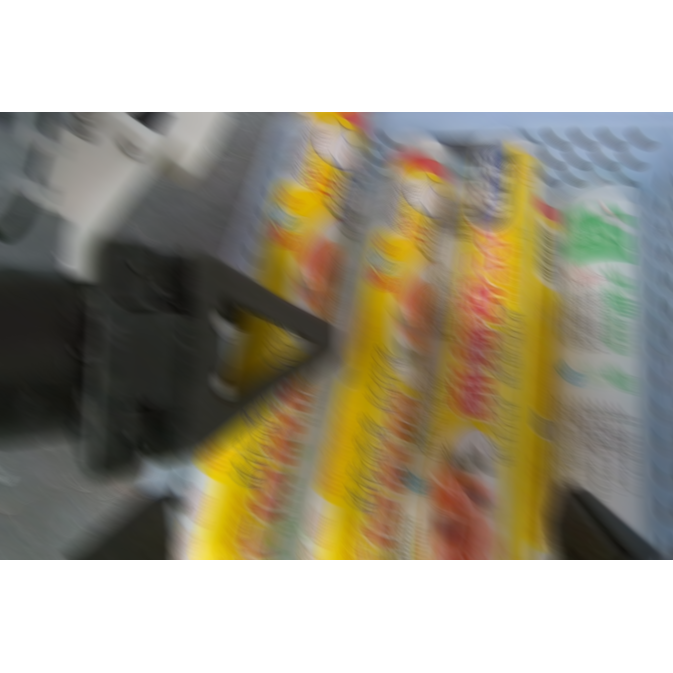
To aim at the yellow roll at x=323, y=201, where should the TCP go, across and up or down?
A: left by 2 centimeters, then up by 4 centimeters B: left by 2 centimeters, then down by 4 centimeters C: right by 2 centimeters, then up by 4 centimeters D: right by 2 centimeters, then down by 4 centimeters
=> A
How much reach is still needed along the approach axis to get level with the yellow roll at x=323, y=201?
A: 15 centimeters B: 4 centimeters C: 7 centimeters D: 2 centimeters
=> A
